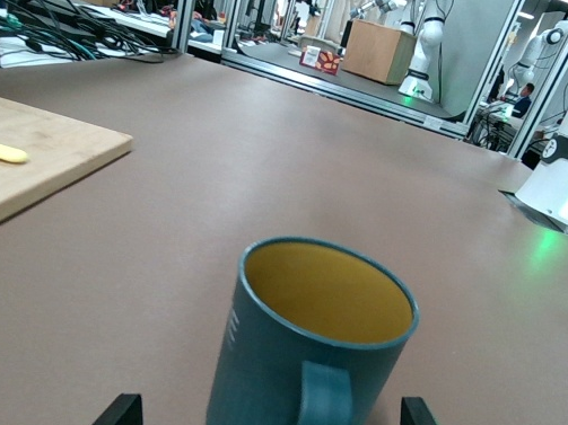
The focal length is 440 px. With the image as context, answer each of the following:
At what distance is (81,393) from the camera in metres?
0.215

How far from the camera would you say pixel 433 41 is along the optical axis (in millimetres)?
2398

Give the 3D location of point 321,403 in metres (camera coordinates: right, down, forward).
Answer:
(0.012, 0.062, 0.139)

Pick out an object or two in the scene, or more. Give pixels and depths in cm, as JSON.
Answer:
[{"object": "cup", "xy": [308, 380], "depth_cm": 14.5}]

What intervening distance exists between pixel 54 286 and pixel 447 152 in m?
1.099

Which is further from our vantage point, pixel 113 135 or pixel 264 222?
pixel 113 135

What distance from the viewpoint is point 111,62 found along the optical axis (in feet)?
3.324

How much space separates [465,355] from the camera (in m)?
0.328

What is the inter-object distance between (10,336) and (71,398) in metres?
0.056

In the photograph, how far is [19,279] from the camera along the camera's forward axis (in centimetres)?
28.1

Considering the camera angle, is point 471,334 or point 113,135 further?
point 113,135

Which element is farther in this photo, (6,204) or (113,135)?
(113,135)

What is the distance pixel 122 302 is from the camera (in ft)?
0.935

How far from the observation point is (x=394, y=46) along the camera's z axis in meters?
2.663

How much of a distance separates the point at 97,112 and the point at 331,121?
0.600 meters

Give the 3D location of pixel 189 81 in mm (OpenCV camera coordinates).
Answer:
(-224, -309, 1064)

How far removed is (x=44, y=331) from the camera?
24.5cm

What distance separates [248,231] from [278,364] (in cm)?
27.4
